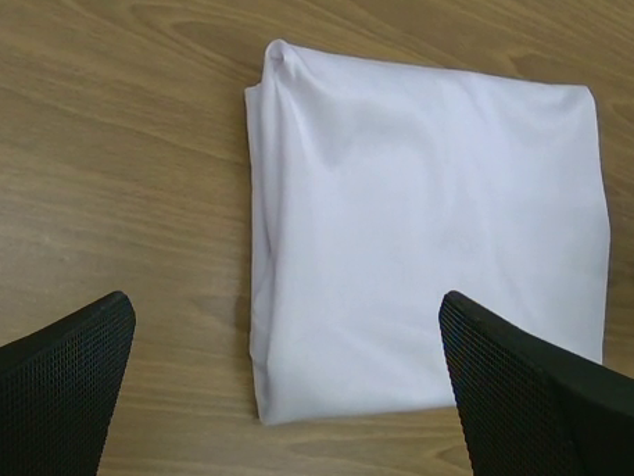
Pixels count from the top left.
Operator: If you stretched a string from pixel <368, 203> straight to pixel <79, 423>, how long would it be?
[A] 43.4 centimeters [B] 21.5 centimeters
Robot: B
Operator: Where along the depth axis is pixel <432, 254>, counting from the camera?
[A] 74.2 centimeters [B] 32.5 centimeters [C] 112.1 centimeters [D] 49.1 centimeters
Robot: B
Operator: What is the depth value of pixel <303, 238>?
[A] 28.3 centimeters [B] 43.1 centimeters [C] 18.6 centimeters
Robot: A
Operator: How far does pixel <330, 143> lie from the point of view of this shot?
[A] 85.4 centimeters [B] 42.1 centimeters [C] 60.0 centimeters [D] 29.6 centimeters
Robot: D
Operator: How much distance separates the camera from pixel <397, 425>?
[A] 57.1 centimeters [B] 32.0 centimeters
Robot: B
